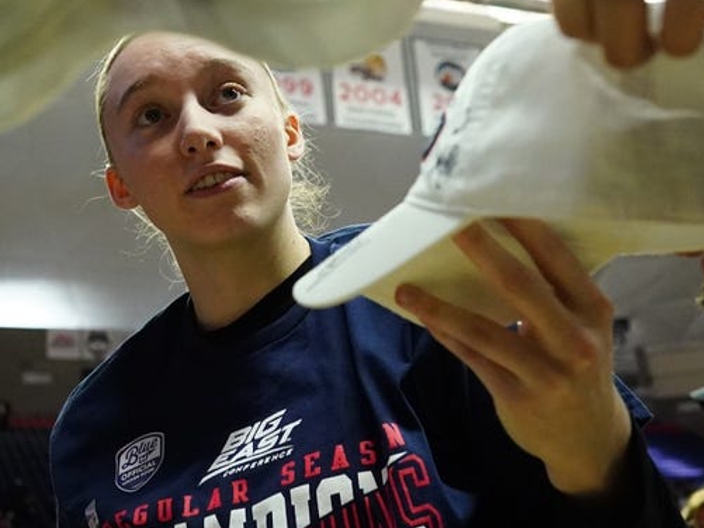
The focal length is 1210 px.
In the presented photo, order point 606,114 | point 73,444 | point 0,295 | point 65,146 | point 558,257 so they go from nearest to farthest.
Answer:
point 606,114 → point 558,257 → point 73,444 → point 65,146 → point 0,295

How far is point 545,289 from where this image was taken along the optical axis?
547mm

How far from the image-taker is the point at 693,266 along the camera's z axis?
12.7 m

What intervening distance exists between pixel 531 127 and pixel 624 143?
0.12 ft

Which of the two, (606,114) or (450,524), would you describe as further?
(450,524)

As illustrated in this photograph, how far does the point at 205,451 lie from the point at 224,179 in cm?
23

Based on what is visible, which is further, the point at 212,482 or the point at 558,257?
the point at 212,482

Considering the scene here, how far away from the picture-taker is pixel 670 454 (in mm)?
15272

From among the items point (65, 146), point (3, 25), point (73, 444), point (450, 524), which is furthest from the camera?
point (65, 146)

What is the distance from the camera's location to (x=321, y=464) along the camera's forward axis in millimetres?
948

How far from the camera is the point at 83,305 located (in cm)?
1352

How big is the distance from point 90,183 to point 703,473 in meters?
8.39

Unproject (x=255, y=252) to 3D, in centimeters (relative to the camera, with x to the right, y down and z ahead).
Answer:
(-9, -1, 109)

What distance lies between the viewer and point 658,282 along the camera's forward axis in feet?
44.1

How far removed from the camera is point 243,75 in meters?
1.06

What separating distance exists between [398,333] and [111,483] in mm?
287

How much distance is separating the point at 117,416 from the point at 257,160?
27 cm

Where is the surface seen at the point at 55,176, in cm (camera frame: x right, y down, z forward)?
(-268, -79, 1112)

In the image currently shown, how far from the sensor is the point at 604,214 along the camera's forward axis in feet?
1.43

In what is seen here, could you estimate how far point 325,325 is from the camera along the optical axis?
1.06m

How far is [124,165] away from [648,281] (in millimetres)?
12850

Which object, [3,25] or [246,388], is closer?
[3,25]

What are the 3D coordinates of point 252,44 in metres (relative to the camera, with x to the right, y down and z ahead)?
(-0.03, -0.07, 0.40)
